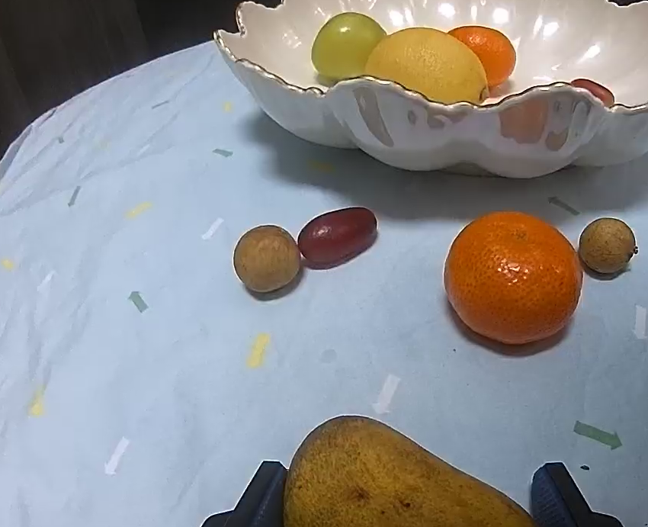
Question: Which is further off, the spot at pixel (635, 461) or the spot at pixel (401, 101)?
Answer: The spot at pixel (401, 101).

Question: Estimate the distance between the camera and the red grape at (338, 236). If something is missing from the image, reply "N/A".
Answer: 18.2 cm.

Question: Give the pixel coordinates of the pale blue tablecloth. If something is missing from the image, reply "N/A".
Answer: (74, 366)

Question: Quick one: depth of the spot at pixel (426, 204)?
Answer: 20.5 cm.

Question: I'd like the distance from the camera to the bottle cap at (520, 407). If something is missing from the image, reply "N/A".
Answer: N/A

